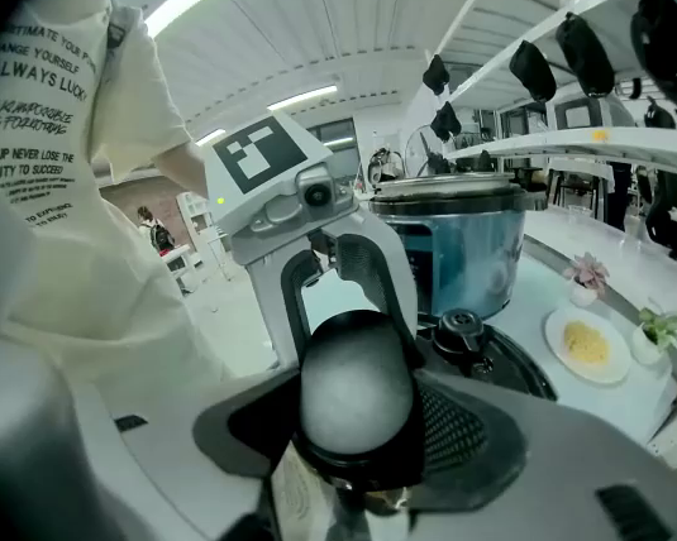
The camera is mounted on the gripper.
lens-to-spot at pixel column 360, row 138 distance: 411.5 cm
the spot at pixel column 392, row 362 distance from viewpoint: 8.3 cm
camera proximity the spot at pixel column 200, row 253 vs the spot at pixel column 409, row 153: the spot at pixel column 409, row 153
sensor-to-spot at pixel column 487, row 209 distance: 16.8 cm
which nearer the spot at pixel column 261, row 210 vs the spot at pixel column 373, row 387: the spot at pixel column 373, row 387
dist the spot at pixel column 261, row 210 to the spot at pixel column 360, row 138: 510.5 cm
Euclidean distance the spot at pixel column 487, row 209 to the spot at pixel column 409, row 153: 470.7 cm
